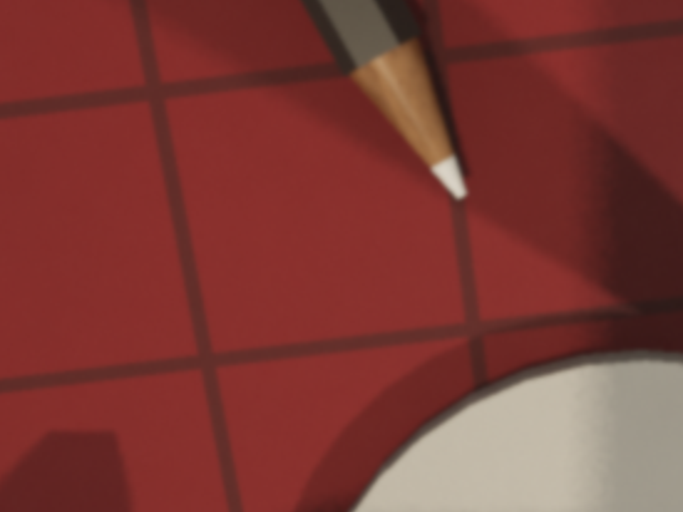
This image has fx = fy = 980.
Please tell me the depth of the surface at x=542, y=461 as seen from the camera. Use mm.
Somewhere near 126 mm.
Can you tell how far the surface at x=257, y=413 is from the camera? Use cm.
It's roughly 13.5 cm from the lens.
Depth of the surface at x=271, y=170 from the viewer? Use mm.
The depth is 126 mm.
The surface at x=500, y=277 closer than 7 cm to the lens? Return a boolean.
False
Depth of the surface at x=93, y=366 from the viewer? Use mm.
I'd say 136 mm.
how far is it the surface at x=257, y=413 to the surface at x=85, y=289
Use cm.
I get 2.7 cm.
